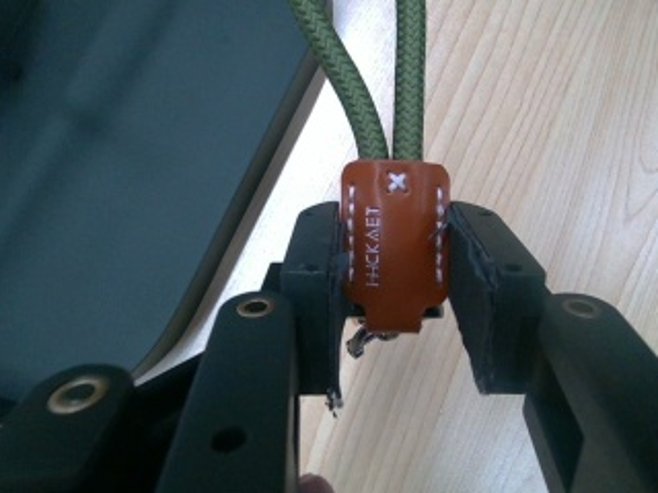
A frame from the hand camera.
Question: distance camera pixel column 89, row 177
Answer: 23.8 cm

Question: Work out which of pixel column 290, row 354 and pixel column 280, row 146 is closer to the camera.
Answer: pixel column 290, row 354

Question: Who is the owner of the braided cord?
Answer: The photo cannot show this.

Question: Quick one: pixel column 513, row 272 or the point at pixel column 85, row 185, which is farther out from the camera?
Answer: the point at pixel column 85, row 185

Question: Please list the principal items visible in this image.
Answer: Gripper, cord, leather tag, dark object, wood-grain surface

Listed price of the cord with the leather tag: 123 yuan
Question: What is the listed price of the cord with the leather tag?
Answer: 123 yuan

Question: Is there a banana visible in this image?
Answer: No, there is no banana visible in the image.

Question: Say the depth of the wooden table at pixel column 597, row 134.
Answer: 22.5 cm

